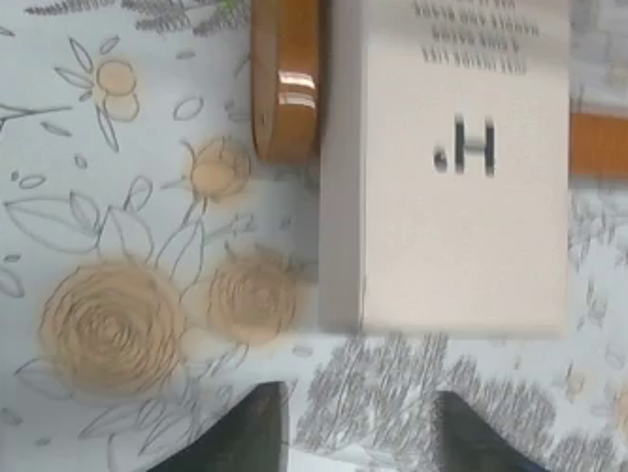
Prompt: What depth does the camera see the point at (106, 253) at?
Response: About 215 millimeters

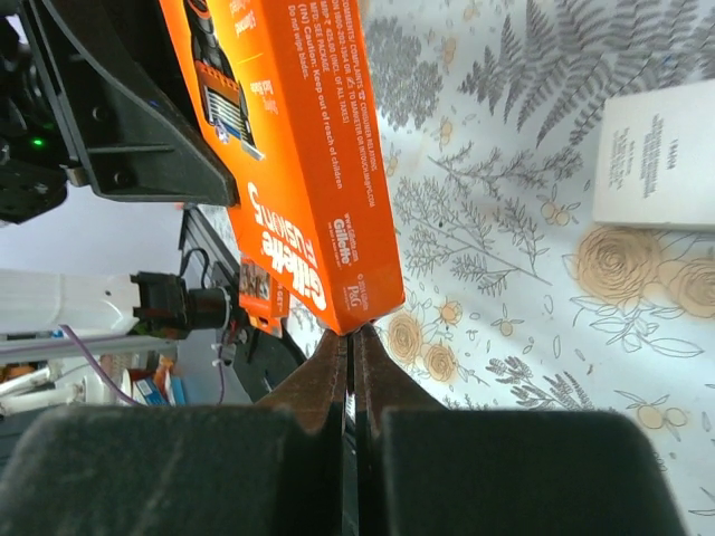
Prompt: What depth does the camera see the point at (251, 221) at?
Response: About 178 millimeters

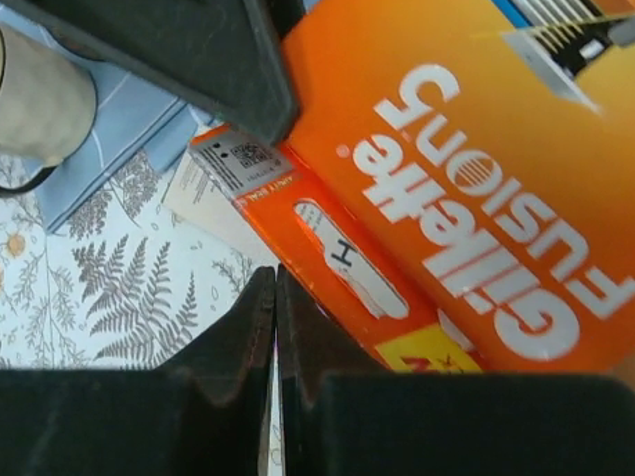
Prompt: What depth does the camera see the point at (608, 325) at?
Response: About 112 millimeters

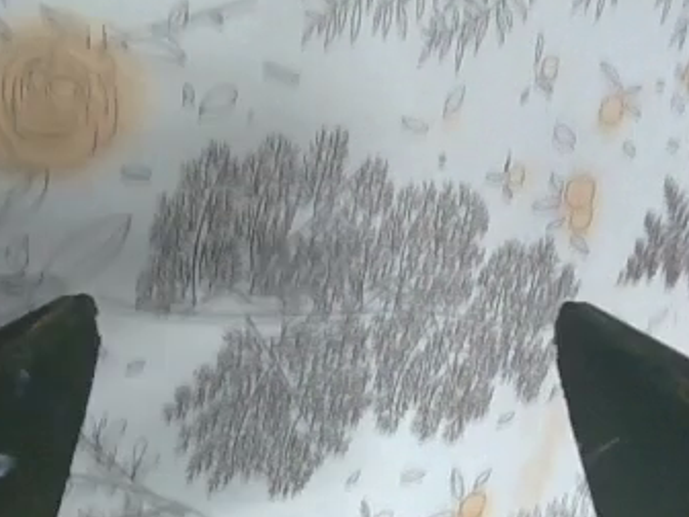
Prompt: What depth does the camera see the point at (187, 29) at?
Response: About 155 millimeters

